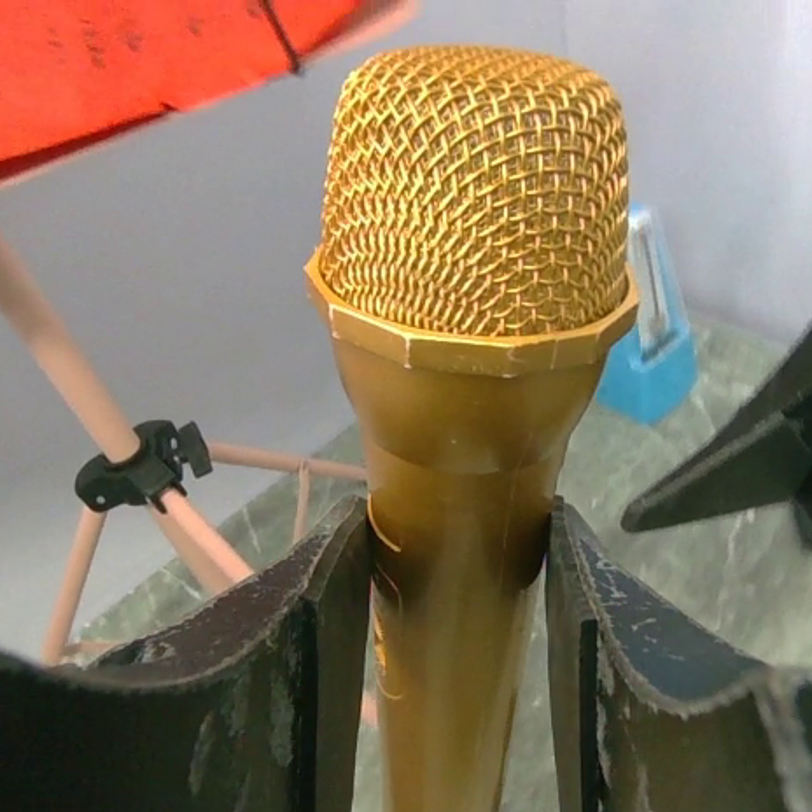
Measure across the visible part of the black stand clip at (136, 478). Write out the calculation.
Physical size ≈ 7.1 cm
Opposite edges: (94, 509), (200, 432)
Apparent size = sqrt((200 - 94)^2 + (509 - 432)^2) = 131 px
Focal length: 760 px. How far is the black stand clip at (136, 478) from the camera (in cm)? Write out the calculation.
Distance from the camera = focal length * physical size / apparent size = 760 * 7.1 / 131 = 41.2 cm
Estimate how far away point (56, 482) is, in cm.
61.3
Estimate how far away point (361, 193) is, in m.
0.099
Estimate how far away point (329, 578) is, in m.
0.100
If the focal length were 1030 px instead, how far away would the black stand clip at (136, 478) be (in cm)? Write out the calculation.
Distance from the camera = focal length * physical size / apparent size = 1030 * 7.1 / 131 = 55.8 cm
